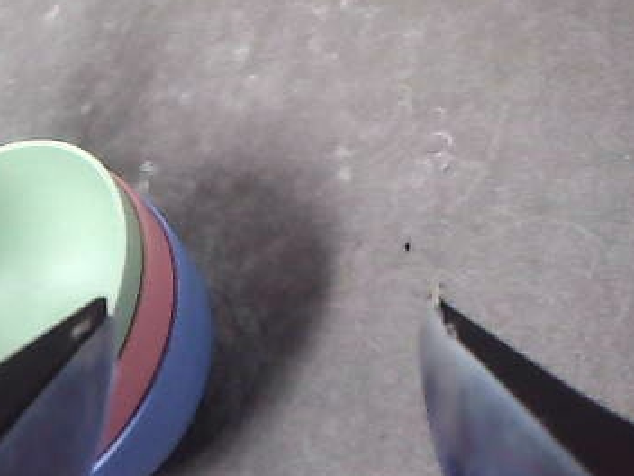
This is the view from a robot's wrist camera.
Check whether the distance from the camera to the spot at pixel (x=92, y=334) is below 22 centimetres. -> Yep.
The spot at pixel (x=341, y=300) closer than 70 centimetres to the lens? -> Yep.
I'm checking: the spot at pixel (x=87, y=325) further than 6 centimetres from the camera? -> Yep.
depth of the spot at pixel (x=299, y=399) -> 35.9 centimetres.
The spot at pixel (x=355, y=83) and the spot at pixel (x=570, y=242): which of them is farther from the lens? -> The spot at pixel (x=355, y=83).
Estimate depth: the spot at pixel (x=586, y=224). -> 34.0 centimetres.
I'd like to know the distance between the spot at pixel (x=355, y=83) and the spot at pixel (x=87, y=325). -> 32.7 centimetres.
